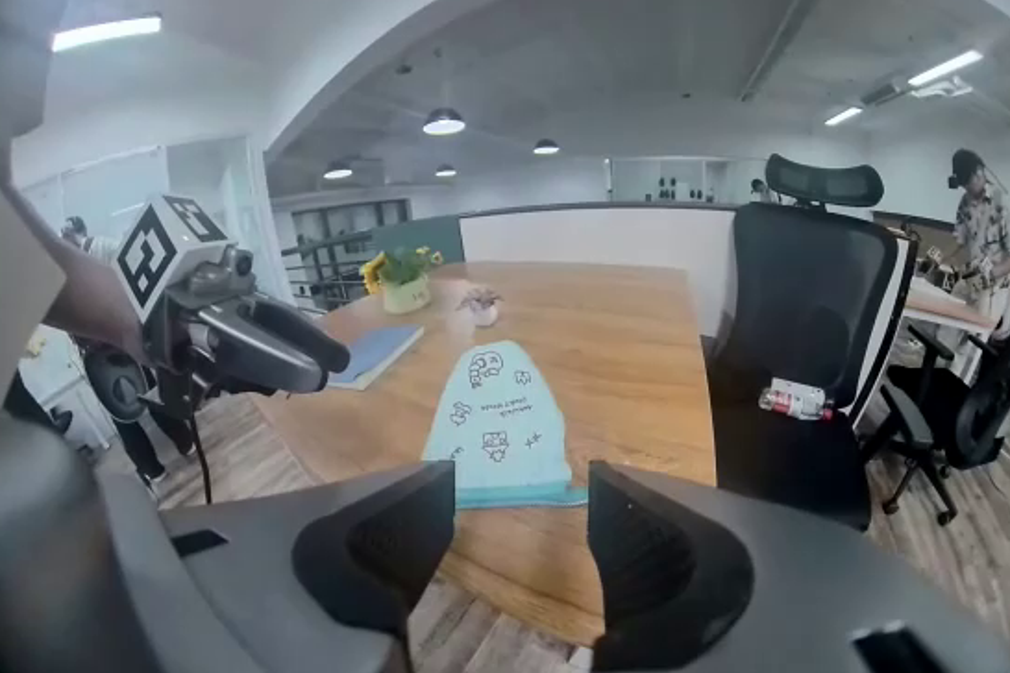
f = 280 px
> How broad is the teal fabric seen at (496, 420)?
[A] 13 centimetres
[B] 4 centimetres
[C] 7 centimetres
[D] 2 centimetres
A
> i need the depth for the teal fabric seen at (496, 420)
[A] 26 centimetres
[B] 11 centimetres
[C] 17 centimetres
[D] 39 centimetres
A
